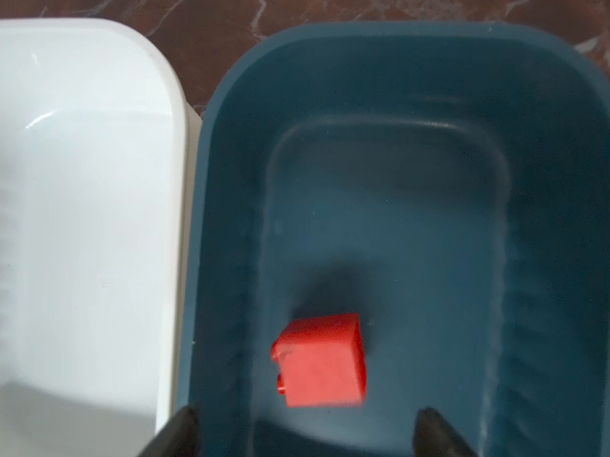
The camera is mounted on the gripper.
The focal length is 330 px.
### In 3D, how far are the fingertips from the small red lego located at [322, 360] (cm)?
About 5.9 cm straight-line.

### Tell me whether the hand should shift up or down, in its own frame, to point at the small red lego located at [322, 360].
The gripper should go down.

